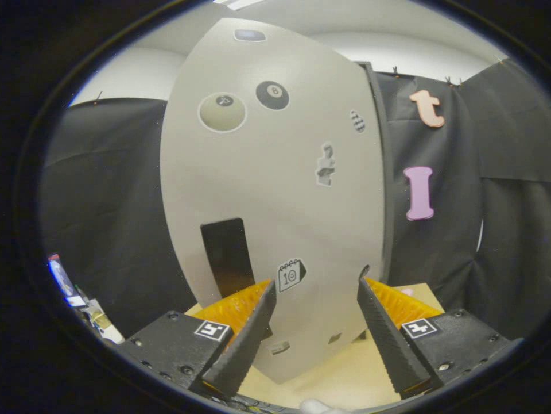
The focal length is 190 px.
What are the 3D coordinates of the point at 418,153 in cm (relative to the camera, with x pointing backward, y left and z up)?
(-68.0, -69.3, 31.9)

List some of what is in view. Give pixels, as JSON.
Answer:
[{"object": "tall grey shoe cabinet door", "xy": [273, 190]}]

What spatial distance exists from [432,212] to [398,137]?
484mm

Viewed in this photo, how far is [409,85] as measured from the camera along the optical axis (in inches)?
23.56

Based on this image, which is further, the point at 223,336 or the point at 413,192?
the point at 413,192

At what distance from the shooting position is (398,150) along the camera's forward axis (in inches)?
28.67

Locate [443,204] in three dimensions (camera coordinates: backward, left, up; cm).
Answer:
(-65.0, -84.8, 1.8)

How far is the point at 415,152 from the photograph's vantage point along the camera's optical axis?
68.5 cm

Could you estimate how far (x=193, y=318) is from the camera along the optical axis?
0.078 m

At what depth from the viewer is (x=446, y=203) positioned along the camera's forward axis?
2.101ft

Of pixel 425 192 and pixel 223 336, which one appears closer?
pixel 223 336

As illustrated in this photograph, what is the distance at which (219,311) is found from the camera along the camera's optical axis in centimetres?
9.9

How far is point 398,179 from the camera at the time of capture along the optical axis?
755mm

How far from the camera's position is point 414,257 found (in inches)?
30.04

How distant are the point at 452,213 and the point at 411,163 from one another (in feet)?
1.289

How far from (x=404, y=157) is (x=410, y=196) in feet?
0.748

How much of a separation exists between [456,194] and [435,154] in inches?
10.59
